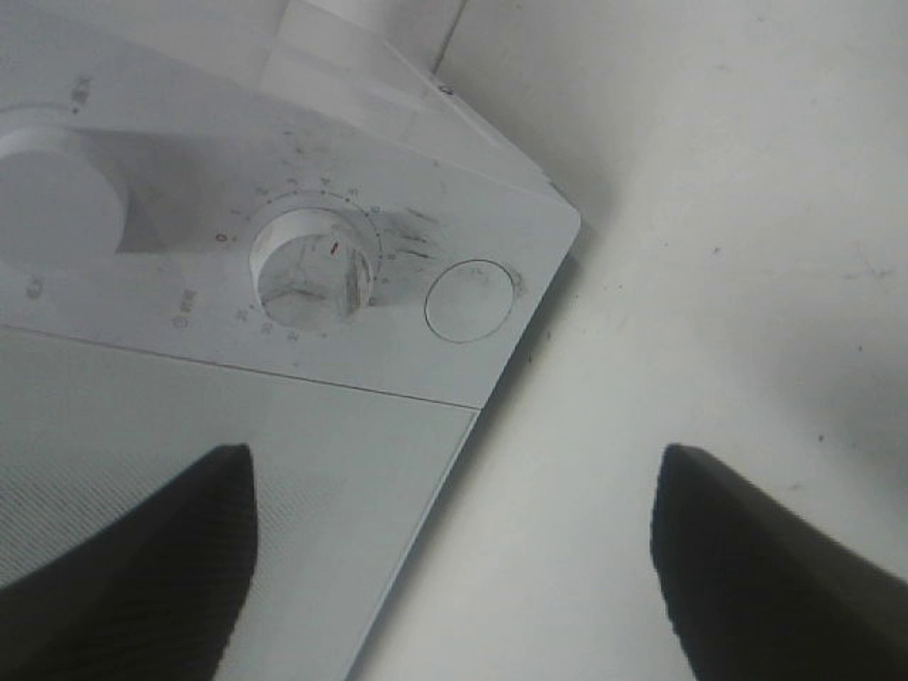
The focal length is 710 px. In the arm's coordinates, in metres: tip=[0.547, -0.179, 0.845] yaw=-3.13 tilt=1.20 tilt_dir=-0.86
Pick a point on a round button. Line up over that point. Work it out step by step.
Round button: at (471, 298)
Where the gripper would land: (839, 542)
Error right in the picture ≈ -0.094 m
Error up in the picture ≈ 0.093 m
Picture right, in the arm's axes = (cos(yaw), sin(yaw)) = (cos(-3.13), sin(-3.13)) = (-1.000, -0.012)
Picture up, in the arm's axes = (-sin(yaw), cos(yaw)) = (0.012, -1.000)
Move = error right · picture right + error up · picture up = -0.094 · (-1.000, -0.012) + 0.093 · (0.012, -1.000) = (0.095, -0.092) m
New position = tip + move = (0.547, -0.179) + (0.095, -0.092) = (0.642, -0.271) m
Distance to move = √(0.095² + (-0.092)²) = 0.132 m
Lined up already (within 0.02 m)? 0.132 ≥ 0.02, so no
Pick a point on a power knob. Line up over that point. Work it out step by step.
Power knob: at (314, 263)
Where the gripper would land: (839, 542)
Error right in the picture ≈ -0.081 m
Error up in the picture ≈ 0.083 m
Picture right, in the arm's axes = (cos(yaw), sin(yaw)) = (cos(-3.13), sin(-3.13)) = (-1.000, -0.012)
Picture up, in the arm's axes = (-sin(yaw), cos(yaw)) = (0.012, -1.000)
Move = error right · picture right + error up · picture up = -0.081 · (-1.000, -0.012) + 0.083 · (0.012, -1.000) = (0.082, -0.082) m
New position = tip + move = (0.547, -0.179) + (0.082, -0.082) = (0.629, -0.261) m
Distance to move = √(0.082² + (-0.082)²) = 0.116 m
Lined up already (within 0.02 m)? 0.116 ≥ 0.02, so no
